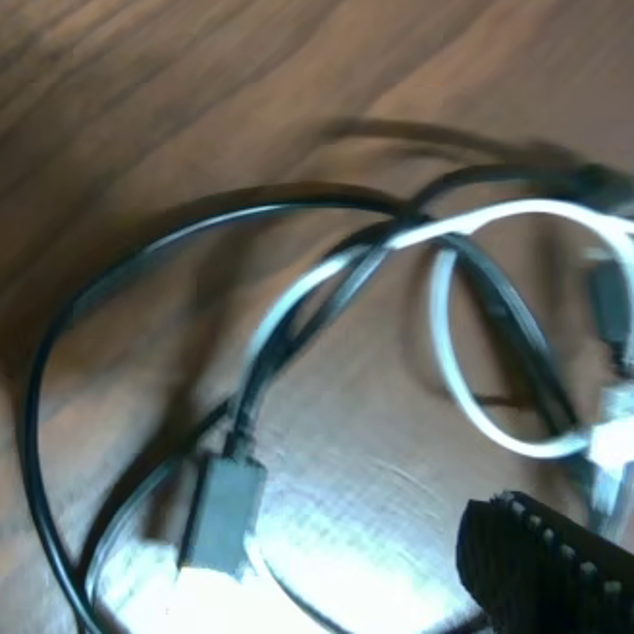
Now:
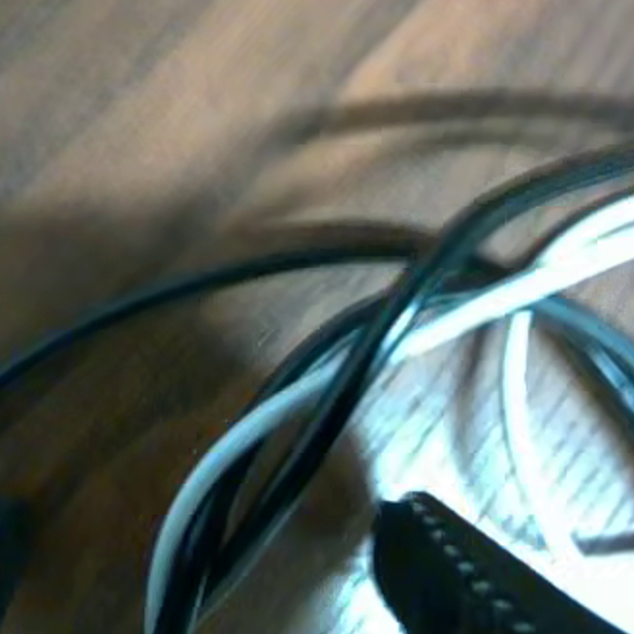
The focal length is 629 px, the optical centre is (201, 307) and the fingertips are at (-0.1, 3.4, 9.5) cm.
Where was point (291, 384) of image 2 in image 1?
[325, 265]
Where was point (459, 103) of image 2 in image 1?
[428, 131]
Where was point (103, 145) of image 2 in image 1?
[231, 115]
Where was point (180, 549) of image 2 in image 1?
[272, 334]
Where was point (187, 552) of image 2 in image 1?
[274, 337]
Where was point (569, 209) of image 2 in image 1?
[478, 201]
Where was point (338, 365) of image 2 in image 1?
[355, 254]
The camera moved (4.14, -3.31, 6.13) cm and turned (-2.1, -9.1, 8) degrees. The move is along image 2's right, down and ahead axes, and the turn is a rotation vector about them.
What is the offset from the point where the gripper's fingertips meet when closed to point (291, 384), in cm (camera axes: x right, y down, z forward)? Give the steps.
In image 1: (325, 265)
Lens distortion: small
Without the rotation = (325, 265) rotated by (2.1, 9.1, -8) degrees = (424, 214)
Disparity in y = 214 - 384 = -170 px
Pixels from centre = 214 - 307 = -93 px
Depth = (focal length × move down - pixels from centre × move ahead) / disparity = (629 × (-3.31) - (-93) × 6.13) / (-170) = (-2081.99 - (-570.09)) / (-170) = -1511.9 / (-170) = 8.9 cm
Right of the camera = (x - centre x) × depth / focal length = (291 - 201) × 8.9 / 629 = 1.3 cm
Down from the camera = (y - centre y) × depth / focal length = (384 - 307) × 8.9 / 629 = 1.1 cm
Offset = (right, down, depth) - fingertips = (1.3, 1.1, 8.9) - (-0.1, 3.4, 9.5) = (1.4, -2.3, -0.6) cm
Between the fingers? no
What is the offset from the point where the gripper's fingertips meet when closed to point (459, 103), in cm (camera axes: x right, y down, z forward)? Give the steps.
In image 1: (428, 131)
Lens distortion: small
Without the rotation = (428, 131) rotated by (2.1, 9.1, -8) degrees = (521, 52)
Disparity in x = 521 - 459 = 62 px
Pixels from centre = 521 - 201 = 320 px
Depth = (focal length × move right - pixels from centre × move ahead) / disparity = (629 × 4.14 - 320 × 6.13) / 62 = (2604.06 - 1961.6) / 62 = 642.46 / 62 = 10.4 cm
Right of the camera = (x - centre x) × depth / focal length = (459 - 201) × 10.4 / 629 = 4.3 cm
Down from the camera = (y - centre y) × depth / focal length = (103 - 307) × 10.4 / 629 = -3.4 cm
Offset = (right, down, depth) - fingertips = (4.3, -3.4, 10.4) - (-0.1, 3.4, 9.5) = (4.4, -6.8, 0.9) cm
Between the fingers? no
